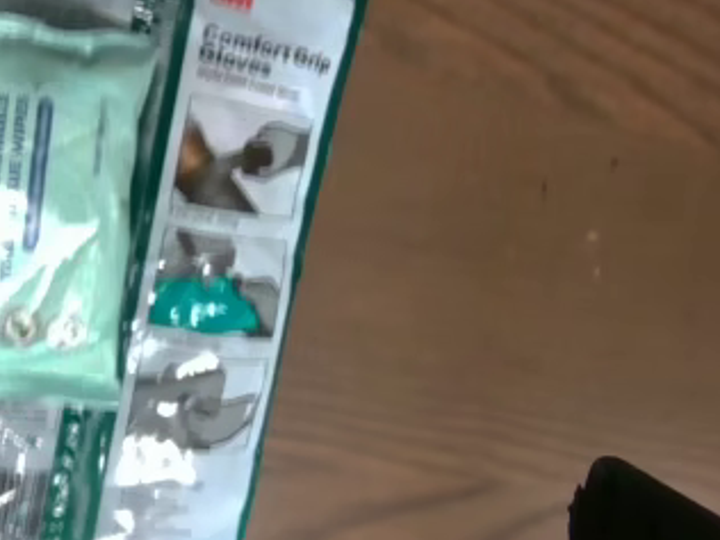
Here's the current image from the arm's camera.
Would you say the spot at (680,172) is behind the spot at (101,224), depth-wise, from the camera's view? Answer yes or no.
yes
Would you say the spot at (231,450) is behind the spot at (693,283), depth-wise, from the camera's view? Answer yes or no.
no
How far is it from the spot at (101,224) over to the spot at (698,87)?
roughly 28.1 cm
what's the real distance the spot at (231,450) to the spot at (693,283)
Best guess: 24.7 cm.
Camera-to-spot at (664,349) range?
Depth: 39.8 cm.
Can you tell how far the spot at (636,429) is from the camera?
Its depth is about 40.5 cm.
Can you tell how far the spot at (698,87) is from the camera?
I'd estimate 36.3 cm.
